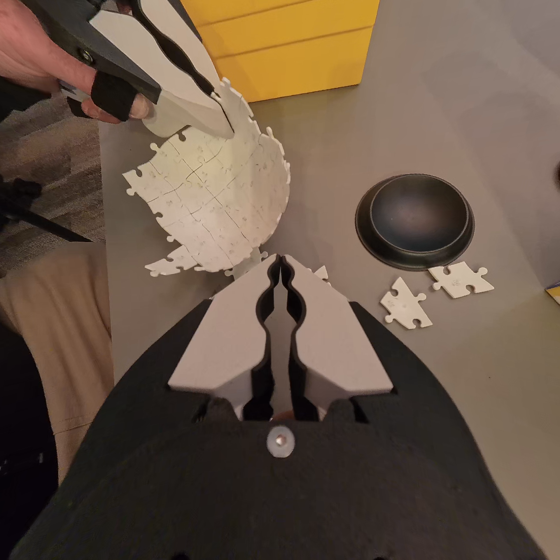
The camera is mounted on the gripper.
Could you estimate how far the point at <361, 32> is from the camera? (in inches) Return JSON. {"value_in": 8.1}
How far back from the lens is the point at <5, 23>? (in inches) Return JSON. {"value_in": 5.1}
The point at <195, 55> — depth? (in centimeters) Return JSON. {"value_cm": 16.5}
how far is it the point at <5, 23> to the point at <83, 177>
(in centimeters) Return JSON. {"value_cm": 155.4}
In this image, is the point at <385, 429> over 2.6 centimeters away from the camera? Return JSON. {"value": true}
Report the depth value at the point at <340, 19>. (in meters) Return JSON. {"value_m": 0.196}
